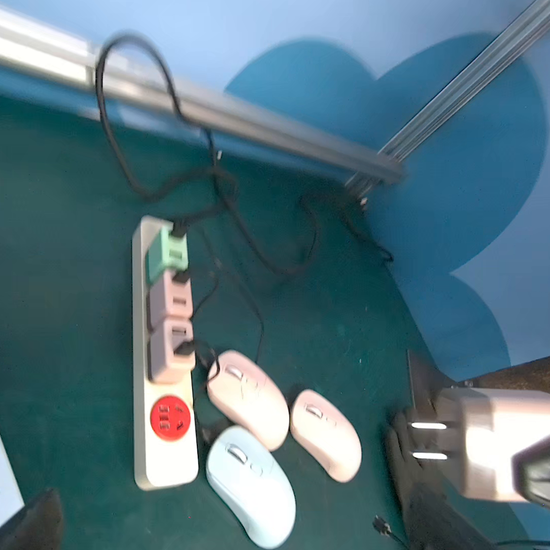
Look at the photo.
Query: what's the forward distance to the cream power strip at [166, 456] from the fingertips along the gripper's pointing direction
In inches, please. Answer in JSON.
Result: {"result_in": 5.0}
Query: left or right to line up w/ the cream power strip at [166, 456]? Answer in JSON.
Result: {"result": "left"}
